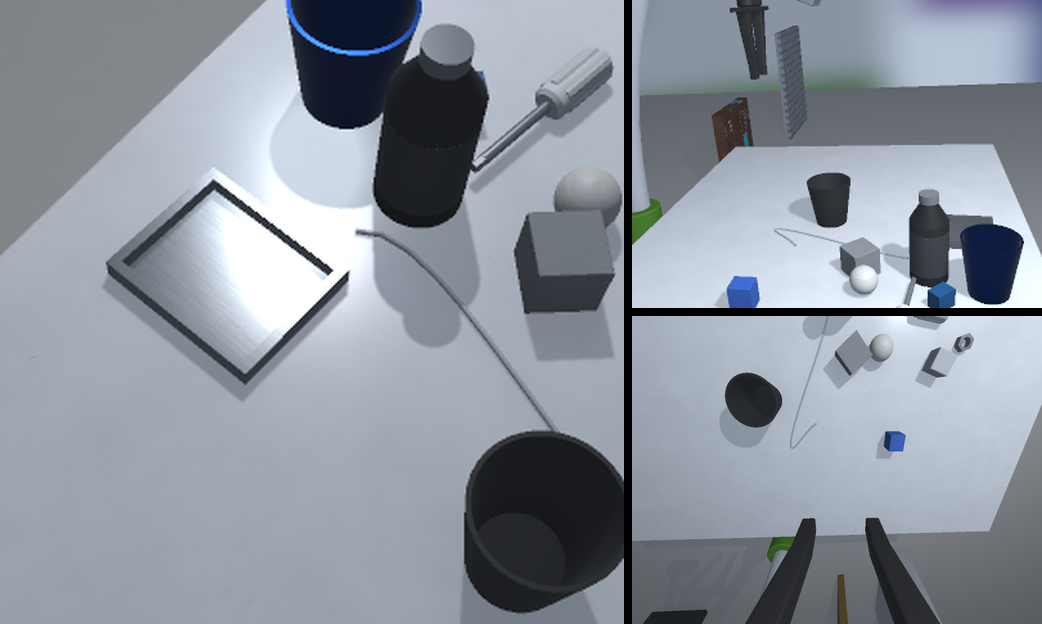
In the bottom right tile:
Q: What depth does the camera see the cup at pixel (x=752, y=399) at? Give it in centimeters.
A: ~37.2 cm
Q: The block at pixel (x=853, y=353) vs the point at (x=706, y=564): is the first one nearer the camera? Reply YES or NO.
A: YES
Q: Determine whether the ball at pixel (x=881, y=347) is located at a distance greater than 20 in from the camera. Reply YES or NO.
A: NO
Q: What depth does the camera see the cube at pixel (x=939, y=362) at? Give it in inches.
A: ~13.2 in
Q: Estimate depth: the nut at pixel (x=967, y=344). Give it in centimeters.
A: ~34.9 cm
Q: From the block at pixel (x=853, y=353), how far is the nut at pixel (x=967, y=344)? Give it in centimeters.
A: ~22.6 cm
